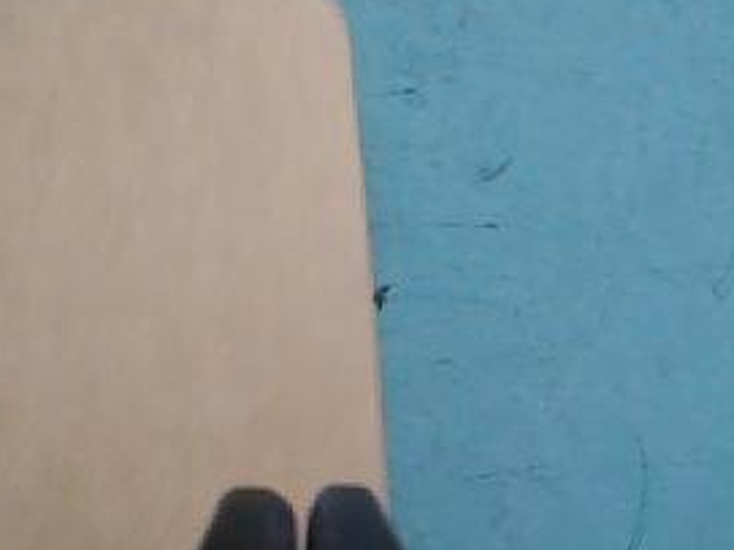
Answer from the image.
Depth estimate for the surface at (x=215, y=131), please.
9.5 inches
Given 20 inches, is the surface at (x=589, y=85) nearer the camera than that? Answer yes or no.
yes
How far into the scene is the surface at (x=556, y=453), counting from the camera?
9.2 inches
Can you tell how far the surface at (x=253, y=58) is from the camera?
9.8 inches
Distance of the surface at (x=683, y=312) from the lens?
9.6 inches
What's the camera's distance to the surface at (x=348, y=480)?
8.9 inches
